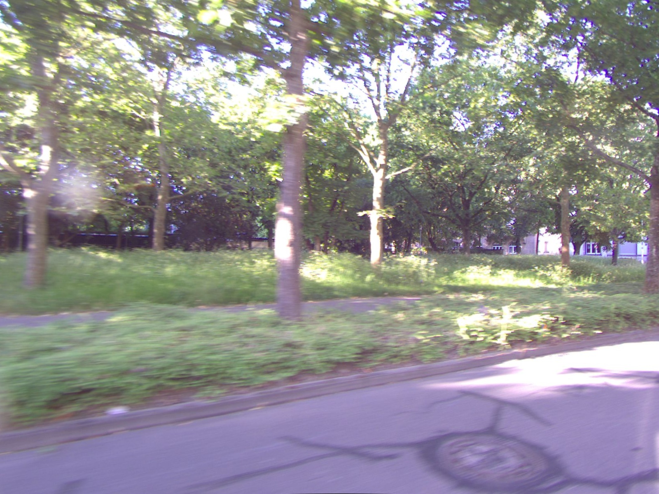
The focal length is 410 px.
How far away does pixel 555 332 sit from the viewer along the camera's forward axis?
23.3 feet

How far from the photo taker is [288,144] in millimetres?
6034

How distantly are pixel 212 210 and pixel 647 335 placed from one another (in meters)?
22.3

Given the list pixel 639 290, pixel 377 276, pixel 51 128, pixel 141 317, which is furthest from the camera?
pixel 377 276

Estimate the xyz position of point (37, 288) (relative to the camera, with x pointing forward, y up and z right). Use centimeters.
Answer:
(859, -82, -602)

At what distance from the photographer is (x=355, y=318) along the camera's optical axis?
656cm

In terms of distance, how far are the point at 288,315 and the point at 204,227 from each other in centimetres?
2267

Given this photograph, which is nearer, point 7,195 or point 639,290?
point 639,290

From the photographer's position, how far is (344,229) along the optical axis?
17991mm

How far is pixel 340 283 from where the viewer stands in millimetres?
11454

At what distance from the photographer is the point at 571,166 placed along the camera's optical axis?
1235 cm

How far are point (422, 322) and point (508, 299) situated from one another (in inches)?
90.7

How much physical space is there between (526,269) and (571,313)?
40.5 ft

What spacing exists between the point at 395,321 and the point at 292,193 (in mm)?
2800

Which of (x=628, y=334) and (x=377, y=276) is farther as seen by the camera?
(x=377, y=276)

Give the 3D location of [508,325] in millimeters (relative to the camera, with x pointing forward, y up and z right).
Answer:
(6542, -1236, 2938)

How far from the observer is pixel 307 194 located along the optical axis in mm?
18216

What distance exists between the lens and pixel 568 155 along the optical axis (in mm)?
12480

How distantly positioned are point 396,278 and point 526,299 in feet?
19.6

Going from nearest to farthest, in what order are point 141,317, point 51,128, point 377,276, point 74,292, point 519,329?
point 141,317 < point 519,329 < point 74,292 < point 51,128 < point 377,276

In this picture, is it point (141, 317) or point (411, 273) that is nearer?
point (141, 317)

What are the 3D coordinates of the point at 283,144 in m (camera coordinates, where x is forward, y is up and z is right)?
(6.06, 1.46, -0.68)

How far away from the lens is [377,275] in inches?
544
